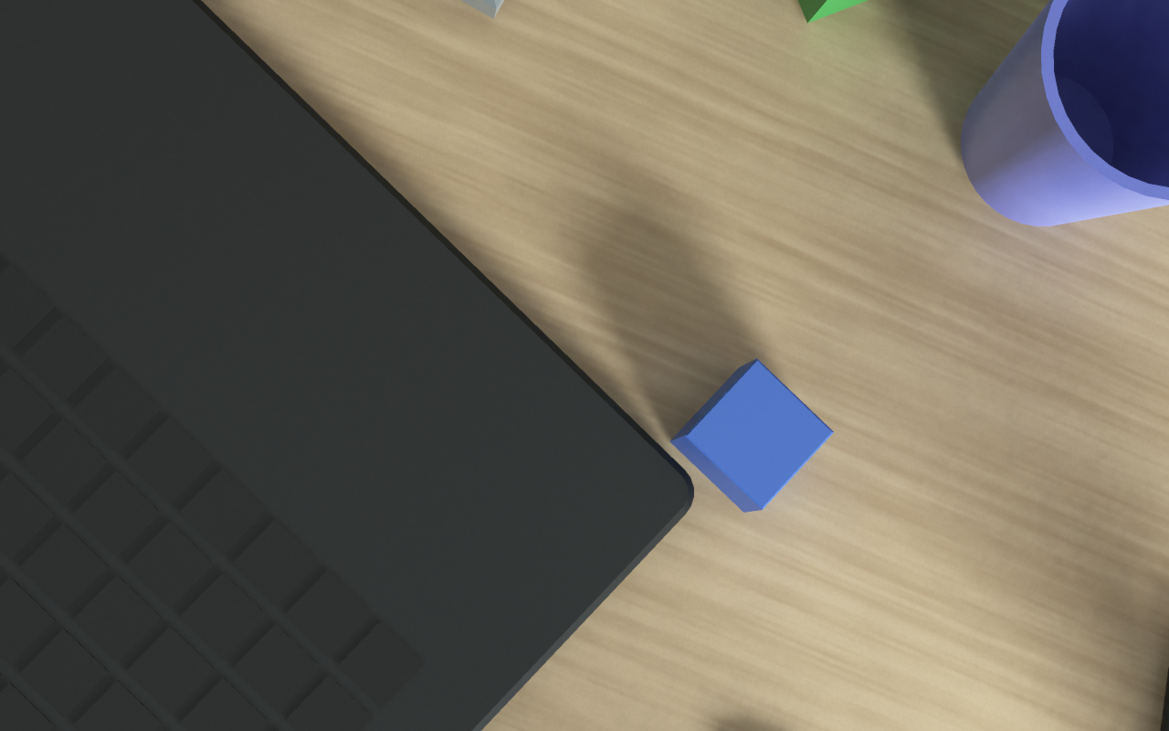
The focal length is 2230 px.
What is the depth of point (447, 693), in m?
0.581
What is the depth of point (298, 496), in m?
0.581
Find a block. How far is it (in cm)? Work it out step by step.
Pixel: (752, 437)
Edge pixels: (711, 480), (793, 394)
Apparent size = sqrt((793 - 711)^2 + (480 - 394)^2) = 119 px
Real size: about 3.2 cm
Distance = focal length * real size / apparent size = 2230 * 3.2 / 119 = 60.0 cm
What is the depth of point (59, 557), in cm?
57.2
